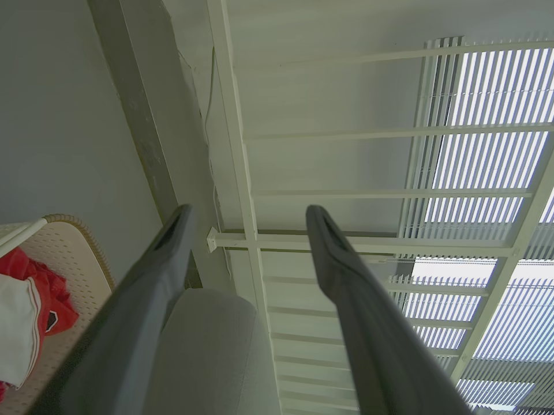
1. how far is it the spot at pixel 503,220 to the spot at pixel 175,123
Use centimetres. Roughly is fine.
113 centimeters
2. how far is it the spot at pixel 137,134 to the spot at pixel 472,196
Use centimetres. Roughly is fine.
95 centimeters
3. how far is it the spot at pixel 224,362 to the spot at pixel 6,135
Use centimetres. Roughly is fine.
59 centimeters
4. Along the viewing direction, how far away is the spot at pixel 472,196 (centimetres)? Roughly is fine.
87 centimeters
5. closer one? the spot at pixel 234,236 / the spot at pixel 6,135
The spot at pixel 6,135
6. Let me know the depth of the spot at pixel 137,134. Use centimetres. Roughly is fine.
68 centimeters
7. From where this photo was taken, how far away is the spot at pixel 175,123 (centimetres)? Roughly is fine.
77 centimeters
